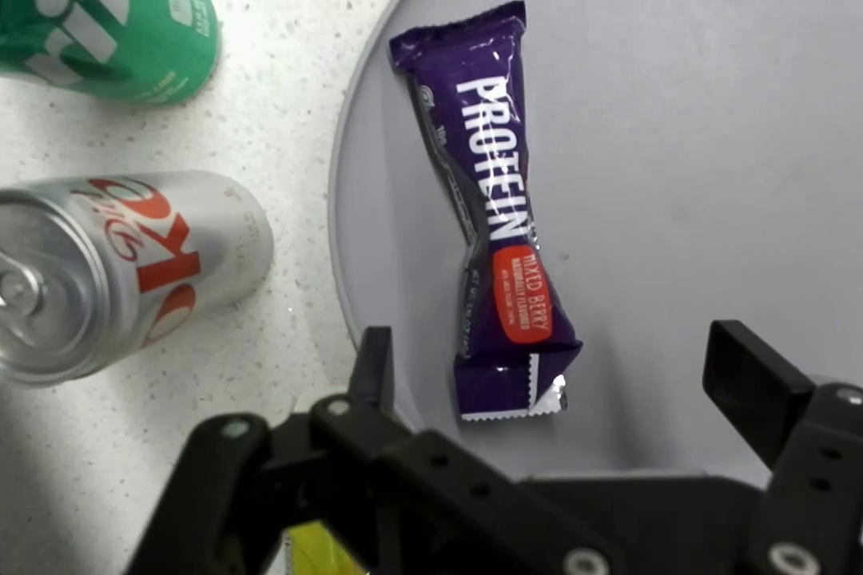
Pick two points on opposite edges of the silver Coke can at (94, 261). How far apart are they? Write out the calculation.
Real size ≈ 5.2 cm
Edges: (80, 177), (113, 363)
Size in the image = sqrt((113 - 80)^2 + (363 - 177)^2) = 189 px
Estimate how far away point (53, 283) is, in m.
0.152
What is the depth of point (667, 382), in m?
0.234
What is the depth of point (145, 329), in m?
0.168
